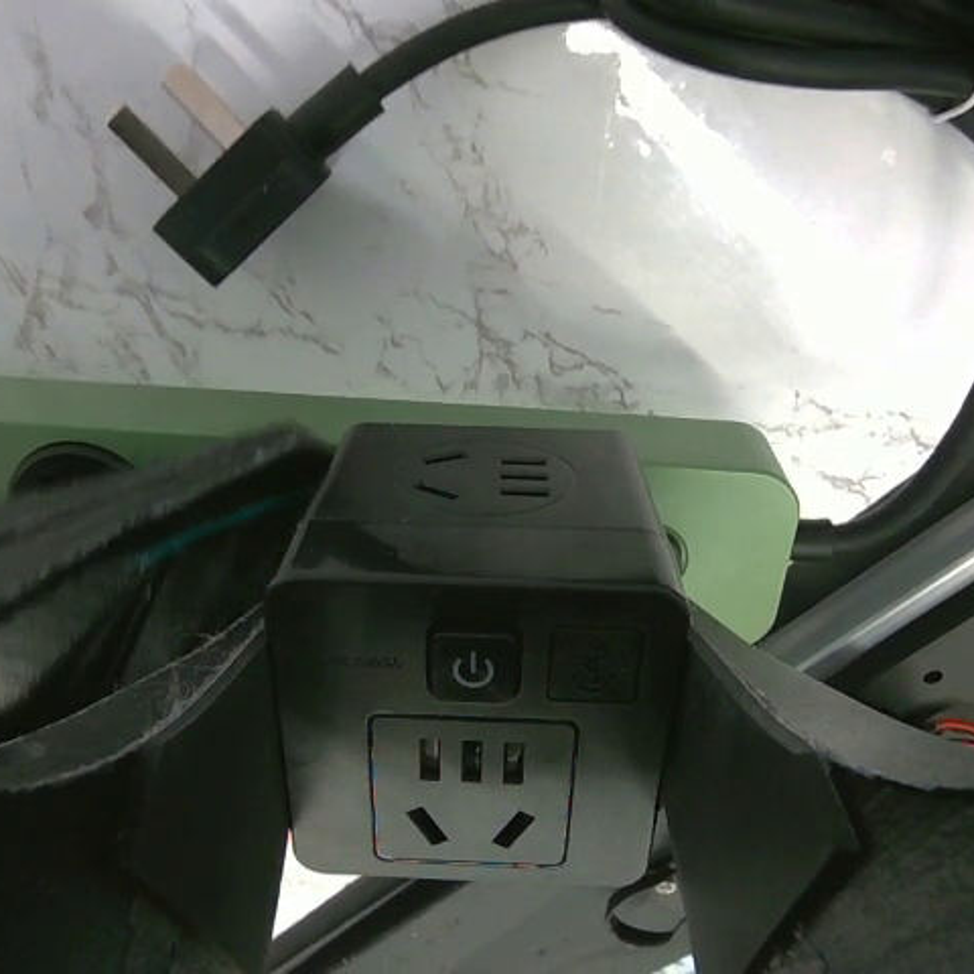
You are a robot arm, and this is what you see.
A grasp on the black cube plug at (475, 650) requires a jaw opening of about 5.8 cm.
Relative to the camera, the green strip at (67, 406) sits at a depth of 17.3 cm.
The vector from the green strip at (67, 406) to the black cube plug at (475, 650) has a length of 11.7 cm.
